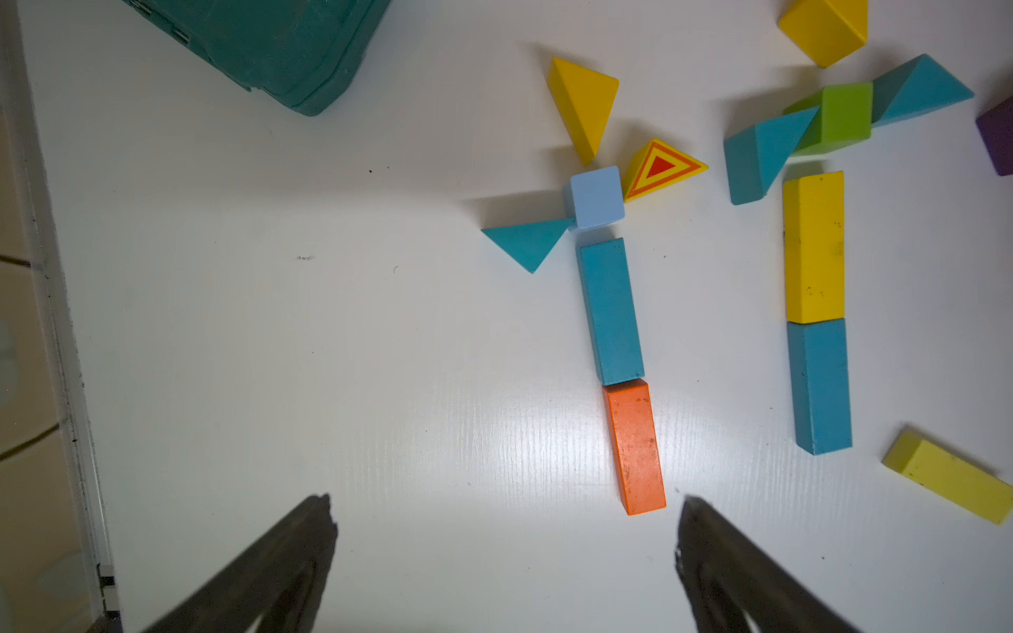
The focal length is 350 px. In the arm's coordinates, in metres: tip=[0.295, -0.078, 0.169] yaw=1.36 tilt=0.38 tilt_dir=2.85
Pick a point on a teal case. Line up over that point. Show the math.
Teal case: pixel (264, 44)
Spot straight below the gripper: (498, 368)
Gap right in the picture ≈ -0.117 m
Gap up in the picture ≈ 0.169 m
Picture right, in the arm's axes = (cos(yaw), sin(yaw)) = (cos(1.36), sin(1.36)) = (0.209, 0.978)
Picture up, in the arm's axes = (-sin(yaw), cos(yaw)) = (-0.978, 0.209)
Move = gap right × picture right + gap up × picture up = -0.117 × (0.209, 0.978) + 0.169 × (-0.978, 0.209) = (-0.190, -0.079) m
Goal = tip + move = (0.295, -0.078) + (-0.190, -0.079) = (0.105, -0.157) m
Distance to move = √((-0.190)² + (-0.079)²) = 0.206 m
Lined up already (within 0.02 m)? 0.206 ≥ 0.02, so no
